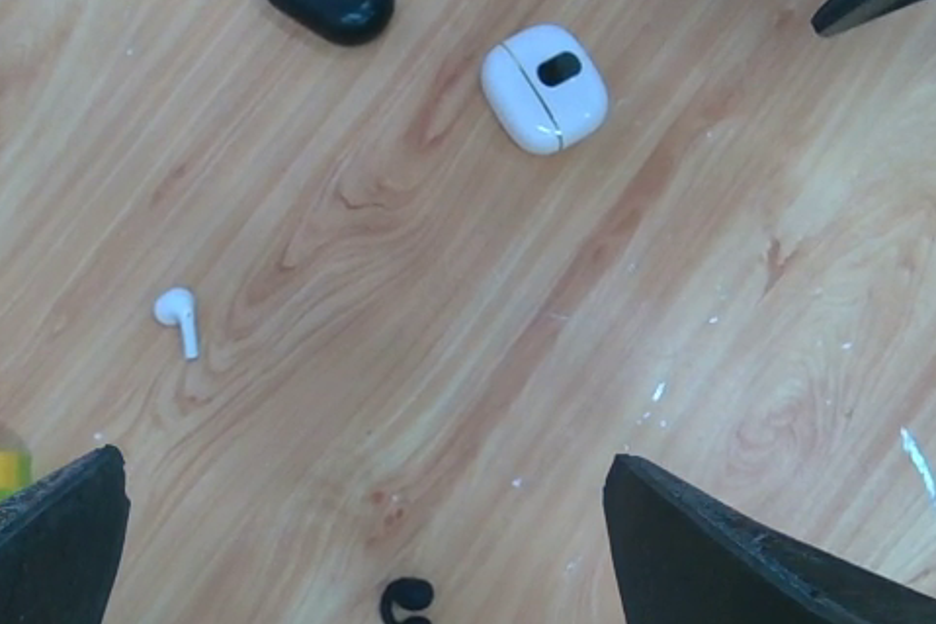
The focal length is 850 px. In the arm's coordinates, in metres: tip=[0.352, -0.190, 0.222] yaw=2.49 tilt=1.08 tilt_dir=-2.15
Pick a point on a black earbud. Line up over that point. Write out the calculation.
Black earbud: pixel (407, 595)
Where the gripper would land: (435, 508)
Gap right in the image: about -0.011 m
Gap up in the image: about -0.036 m
Image right, in the arm's axes = (cos(yaw), sin(yaw)) = (cos(2.49), sin(2.49)) = (-0.795, 0.606)
Image up, in the arm's axes = (-sin(yaw), cos(yaw)) = (-0.606, -0.795)
Move = gap right * image right + gap up * image up = -0.011 * (-0.795, 0.606) + (-0.036) * (-0.606, -0.795) = (0.031, 0.022) m
Target = tip + move = (0.352, -0.190) + (0.031, 0.022) = (0.383, -0.168) m
Length of the move = sqrt(0.031^2 + 0.022^2) = 0.038 m
Lined up before moving (within 0.02 m)? 0.038 >= 0.02, so no
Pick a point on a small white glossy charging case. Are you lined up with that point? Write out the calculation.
Small white glossy charging case: pixel (544, 87)
Where the gripper would land: (435, 508)
Gap right in the image: about 0.047 m
Gap up in the image: about 0.172 m
Image right, in the arm's axes = (cos(yaw), sin(yaw)) = (cos(2.49), sin(2.49)) = (-0.795, 0.606)
Image up, in the arm's axes = (-sin(yaw), cos(yaw)) = (-0.606, -0.795)
Move = gap right * image right + gap up * image up = 0.047 * (-0.795, 0.606) + 0.172 * (-0.606, -0.795) = (-0.142, -0.108) m
Target = tip + move = (0.352, -0.190) + (-0.142, -0.108) = (0.210, -0.298) m
Length of the move = sqrt((-0.142)^2 + (-0.108)^2) = 0.178 m
Lined up (within 0.02 m)? 0.178 >= 0.02, so no
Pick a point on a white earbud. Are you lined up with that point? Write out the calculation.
White earbud: pixel (176, 306)
Where the gripper would land: (435, 508)
Gap right in the image: about -0.111 m
Gap up in the image: about 0.084 m
Image right, in the arm's axes = (cos(yaw), sin(yaw)) = (cos(2.49), sin(2.49)) = (-0.795, 0.606)
Image up, in the arm's axes = (-sin(yaw), cos(yaw)) = (-0.606, -0.795)
Move = gap right * image right + gap up * image up = -0.111 * (-0.795, 0.606) + 0.084 * (-0.606, -0.795) = (0.037, -0.134) m
Target = tip + move = (0.352, -0.190) + (0.037, -0.134) = (0.389, -0.324) m
Length of the move = sqrt(0.037^2 + (-0.134)^2) = 0.139 m
Lined up (within 0.02 m)? 0.139 >= 0.02, so no
